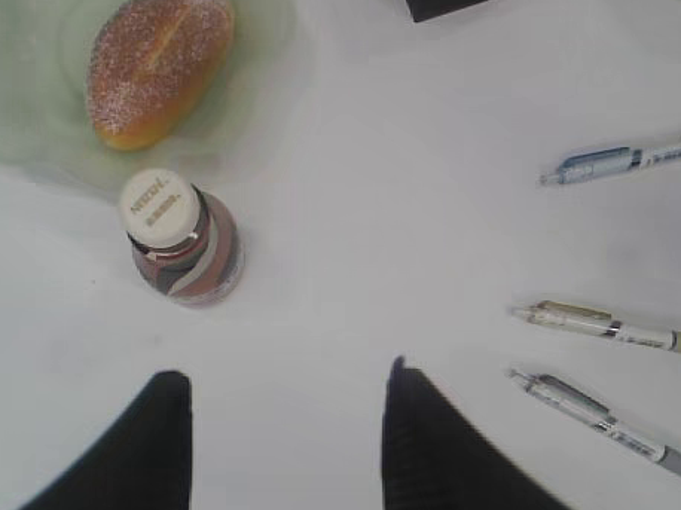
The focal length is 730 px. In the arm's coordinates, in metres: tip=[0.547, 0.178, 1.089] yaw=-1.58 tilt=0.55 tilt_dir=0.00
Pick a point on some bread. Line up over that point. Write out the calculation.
Bread: pixel (159, 52)
Going straight down, the gripper lands at: (282, 382)
Error right in the image ≈ -0.071 m
Error up in the image ≈ 0.183 m
Image right, in the arm's axes = (cos(yaw), sin(yaw)) = (cos(-1.58), sin(-1.58)) = (-0.009, -1.000)
Image up, in the arm's axes = (-sin(yaw), cos(yaw)) = (1.000, -0.009)
Move = error right × image right + error up × image up = -0.071 × (-0.009, -1.000) + 0.183 × (1.000, -0.009) = (0.184, 0.069) m
Goal = tip + move = (0.547, 0.178) + (0.184, 0.069) = (0.731, 0.247) m
Length of the move = √(0.184² + 0.069²) = 0.197 m
Already lined up (within 0.02 m)? 0.197 ≥ 0.02, so no
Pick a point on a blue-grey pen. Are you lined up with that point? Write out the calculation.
Blue-grey pen: pixel (616, 161)
Going straight down, the gripper lands at: (282, 382)
Error right in the image ≈ 0.206 m
Error up in the image ≈ 0.137 m
Image right, in the arm's axes = (cos(yaw), sin(yaw)) = (cos(-1.58), sin(-1.58)) = (-0.009, -1.000)
Image up, in the arm's axes = (-sin(yaw), cos(yaw)) = (1.000, -0.009)
Move = error right × image right + error up × image up = 0.206 × (-0.009, -1.000) + 0.137 × (1.000, -0.009) = (0.135, -0.207) m
Goal = tip + move = (0.547, 0.178) + (0.135, -0.207) = (0.682, -0.029) m
Length of the move = √(0.135² + (-0.207)²) = 0.247 m
Lined up (within 0.02 m)? 0.247 ≥ 0.02, so no
